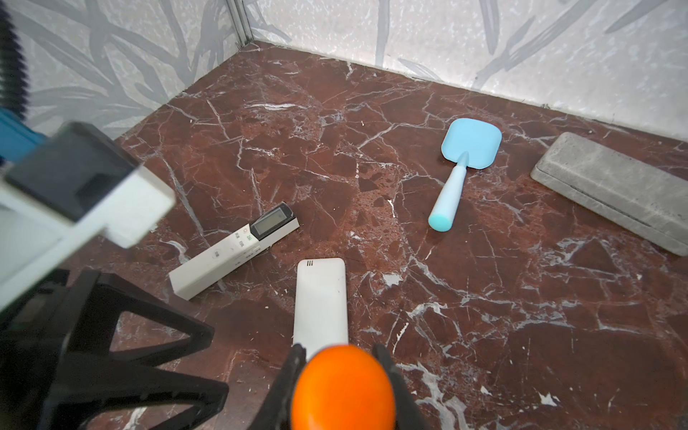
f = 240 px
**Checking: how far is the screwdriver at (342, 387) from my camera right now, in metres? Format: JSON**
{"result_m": 0.061}

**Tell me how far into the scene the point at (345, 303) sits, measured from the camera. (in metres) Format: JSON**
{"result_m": 0.250}

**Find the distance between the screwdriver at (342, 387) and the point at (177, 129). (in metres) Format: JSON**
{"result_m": 0.524}

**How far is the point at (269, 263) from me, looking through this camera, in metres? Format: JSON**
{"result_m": 0.295}

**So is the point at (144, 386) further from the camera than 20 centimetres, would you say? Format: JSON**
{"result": false}

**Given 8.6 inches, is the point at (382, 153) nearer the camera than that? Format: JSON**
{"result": false}

